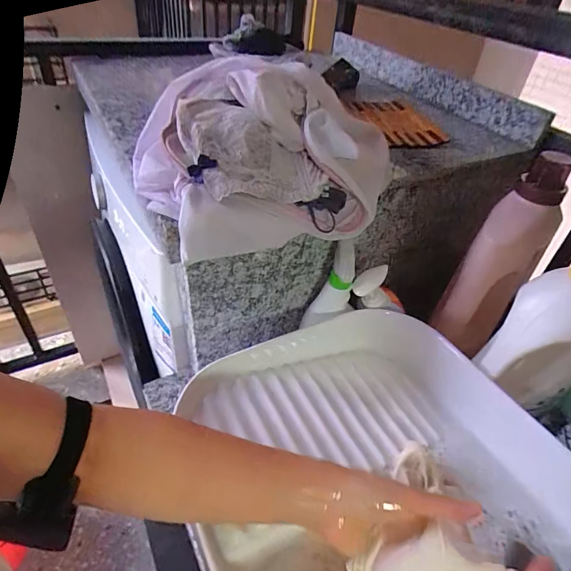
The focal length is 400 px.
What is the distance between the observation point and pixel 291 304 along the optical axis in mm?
614

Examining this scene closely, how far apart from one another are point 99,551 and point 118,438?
117.9 centimetres

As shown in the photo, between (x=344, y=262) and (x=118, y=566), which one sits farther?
(x=118, y=566)

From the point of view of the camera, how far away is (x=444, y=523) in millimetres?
337

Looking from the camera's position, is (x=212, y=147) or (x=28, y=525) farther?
(x=212, y=147)

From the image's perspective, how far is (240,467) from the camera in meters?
0.339

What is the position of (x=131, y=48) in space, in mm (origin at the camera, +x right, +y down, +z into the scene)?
(-362, -557, 940)

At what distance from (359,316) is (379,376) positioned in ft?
0.288

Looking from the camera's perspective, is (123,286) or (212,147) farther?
(123,286)

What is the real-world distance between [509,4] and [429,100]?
197 millimetres

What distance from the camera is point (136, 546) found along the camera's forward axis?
121.9cm

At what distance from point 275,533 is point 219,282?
0.284m

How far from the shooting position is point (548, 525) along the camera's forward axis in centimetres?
43.9

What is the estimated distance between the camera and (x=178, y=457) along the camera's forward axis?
0.325m

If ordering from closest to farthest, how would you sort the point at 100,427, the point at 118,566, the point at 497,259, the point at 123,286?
the point at 100,427 < the point at 497,259 < the point at 123,286 < the point at 118,566

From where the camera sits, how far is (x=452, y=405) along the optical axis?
1.704 feet

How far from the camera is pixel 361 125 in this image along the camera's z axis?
0.523 m

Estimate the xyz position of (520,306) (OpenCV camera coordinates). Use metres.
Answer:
(0.294, 0.026, 0.498)

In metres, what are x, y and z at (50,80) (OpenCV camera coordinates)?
(-0.519, -0.453, 0.880)

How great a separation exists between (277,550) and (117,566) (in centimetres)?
109.3

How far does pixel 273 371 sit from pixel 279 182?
0.764 feet

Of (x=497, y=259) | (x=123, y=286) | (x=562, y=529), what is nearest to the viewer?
(x=562, y=529)

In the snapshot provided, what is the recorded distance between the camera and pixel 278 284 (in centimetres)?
56.9
